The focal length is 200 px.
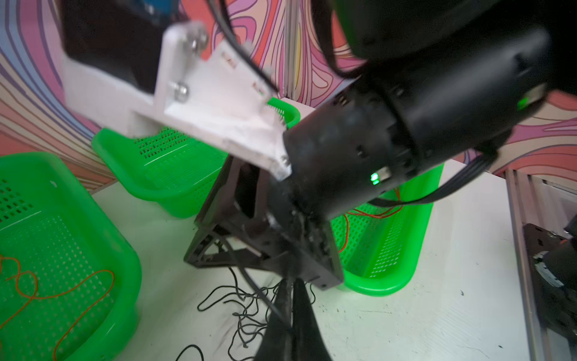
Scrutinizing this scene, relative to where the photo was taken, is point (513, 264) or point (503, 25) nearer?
point (503, 25)

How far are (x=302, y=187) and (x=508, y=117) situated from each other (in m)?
0.087

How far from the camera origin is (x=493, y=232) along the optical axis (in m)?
0.387

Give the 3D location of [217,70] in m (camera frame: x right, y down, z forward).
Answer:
(-0.030, -0.040, 0.082)

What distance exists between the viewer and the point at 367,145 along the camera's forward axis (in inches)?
3.46

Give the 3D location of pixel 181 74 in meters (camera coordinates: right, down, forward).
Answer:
(-0.041, -0.036, 0.075)

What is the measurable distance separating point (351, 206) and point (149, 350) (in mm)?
300

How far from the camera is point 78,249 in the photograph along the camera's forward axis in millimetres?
314

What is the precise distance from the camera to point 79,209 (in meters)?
0.276

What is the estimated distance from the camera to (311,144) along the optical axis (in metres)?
0.096

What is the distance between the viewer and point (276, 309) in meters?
0.071

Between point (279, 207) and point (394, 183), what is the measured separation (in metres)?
0.056

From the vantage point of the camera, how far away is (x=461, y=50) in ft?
0.249

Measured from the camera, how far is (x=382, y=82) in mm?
87

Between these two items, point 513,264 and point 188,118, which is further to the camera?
point 513,264

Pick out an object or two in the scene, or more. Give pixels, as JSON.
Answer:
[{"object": "taut black strand", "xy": [258, 294]}]

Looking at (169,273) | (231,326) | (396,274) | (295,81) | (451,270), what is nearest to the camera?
(396,274)
